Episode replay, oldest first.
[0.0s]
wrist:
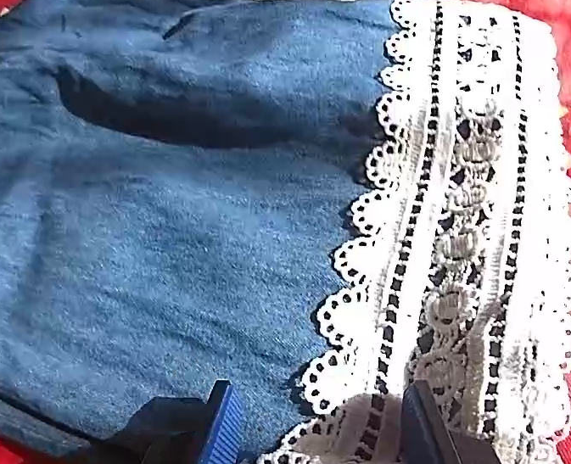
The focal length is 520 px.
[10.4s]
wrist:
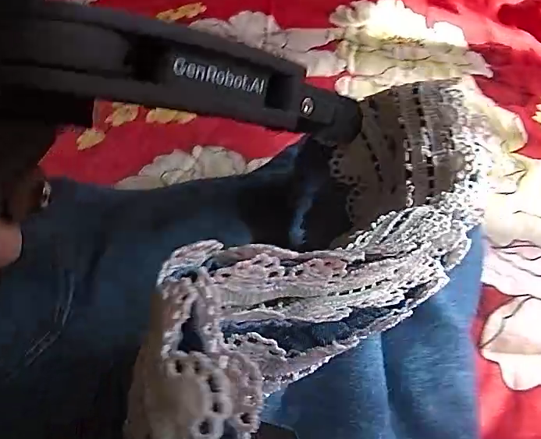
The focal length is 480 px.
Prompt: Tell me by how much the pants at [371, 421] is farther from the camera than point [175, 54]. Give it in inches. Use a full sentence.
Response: The pants at [371, 421] are farther from the camera than point [175, 54] by 2.0 inches.

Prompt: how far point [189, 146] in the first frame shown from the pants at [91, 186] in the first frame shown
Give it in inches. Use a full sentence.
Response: Going straight from point [189, 146] in the first frame shown to the pants at [91, 186] in the first frame shown covers 1.6 inches.

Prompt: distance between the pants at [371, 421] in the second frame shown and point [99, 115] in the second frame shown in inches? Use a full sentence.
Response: distance from the pants at [371, 421] in the second frame shown to point [99, 115] in the second frame shown is roughly 11.7 inches

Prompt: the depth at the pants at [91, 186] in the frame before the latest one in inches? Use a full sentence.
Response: In camera coordinates, the pants at [91, 186] in the frame before the latest one has a depth of 7.5 inches.

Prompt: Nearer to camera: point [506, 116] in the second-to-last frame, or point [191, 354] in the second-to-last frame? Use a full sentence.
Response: Looking at point [506, 116] in the second-to-last frame and point [191, 354] in the second-to-last frame, the camera sits closer to point [191, 354] in the second-to-last frame.

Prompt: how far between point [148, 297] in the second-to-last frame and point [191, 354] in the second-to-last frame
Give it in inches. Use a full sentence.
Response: The Euclidean distance from point [148, 297] in the second-to-last frame to point [191, 354] in the second-to-last frame measures 1.0 inches.

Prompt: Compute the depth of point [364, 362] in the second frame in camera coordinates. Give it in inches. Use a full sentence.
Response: Seen from the camera, point [364, 362] in the second frame lies at a depth of 6.3 inches.

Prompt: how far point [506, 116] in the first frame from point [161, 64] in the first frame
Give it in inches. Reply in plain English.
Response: Straight-line distance, point [506, 116] in the first frame to point [161, 64] in the first frame: 5.2 inches.

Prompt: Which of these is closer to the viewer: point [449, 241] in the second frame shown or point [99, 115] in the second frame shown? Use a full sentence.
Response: Weighing point [449, 241] in the second frame shown against point [99, 115] in the second frame shown for camera distance, the nearer is point [449, 241] in the second frame shown.

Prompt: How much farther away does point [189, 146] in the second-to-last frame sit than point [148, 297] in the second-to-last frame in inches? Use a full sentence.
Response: Measured from the camera, point [189, 146] in the second-to-last frame sits behind point [148, 297] in the second-to-last frame by 1.4 inches.

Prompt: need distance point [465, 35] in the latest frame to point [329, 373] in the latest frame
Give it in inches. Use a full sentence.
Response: Measured in 3D, the distance from point [465, 35] in the latest frame to point [329, 373] in the latest frame is 14.9 inches.

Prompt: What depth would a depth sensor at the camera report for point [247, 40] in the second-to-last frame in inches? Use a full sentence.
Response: The depth at point [247, 40] in the second-to-last frame is 7.7 inches.

